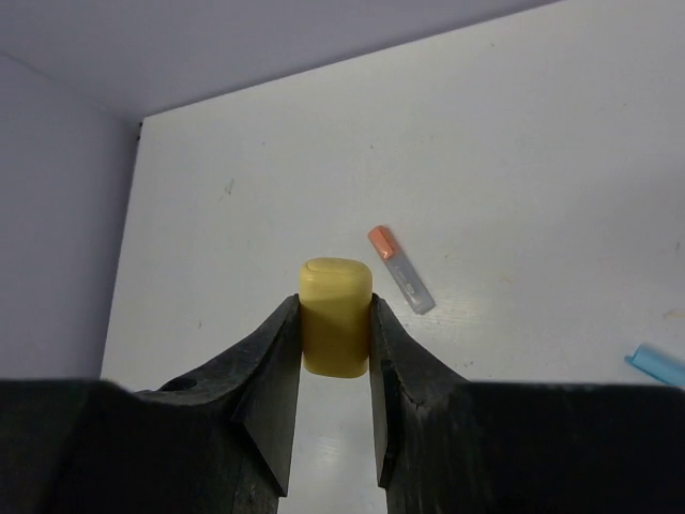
- How far does the yellow cap at (335,316) lie from the point of view of this shot (mm)? Roughly is fine.
- 133 millimeters
- Estimate the distance from the camera to the surface at (298,97). Measure in mm. Roughly is fine.
- 632 millimeters
- Need depth of the surface at (447,379) from the camera. Measure in mm. Roughly is fine.
- 78 millimeters
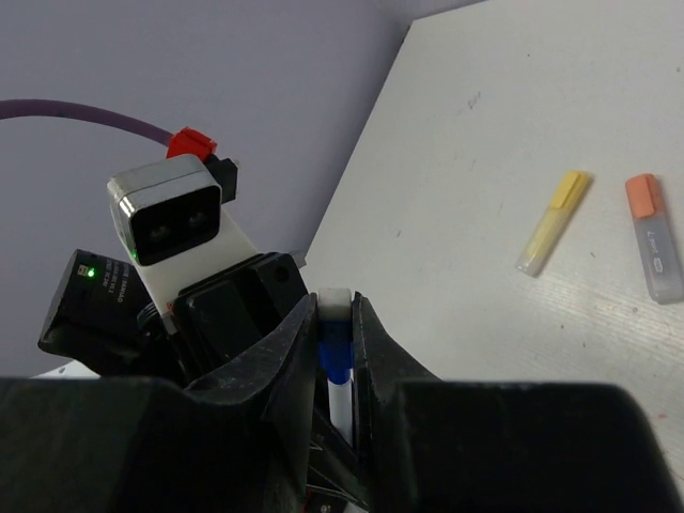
- How far does the orange-capped grey marker at (654,238) lie from the point of view of this shot (mm)? Roughly is fine.
- 359 millimeters
- Estimate the distance from the camera to the surface at (111,339). Measure in mm. Roughly is fine.
- 241 millimeters
- Need depth of the yellow-capped pale marker at (553,223) from the camera. Measure in mm. Roughly is fine.
- 435 millimeters
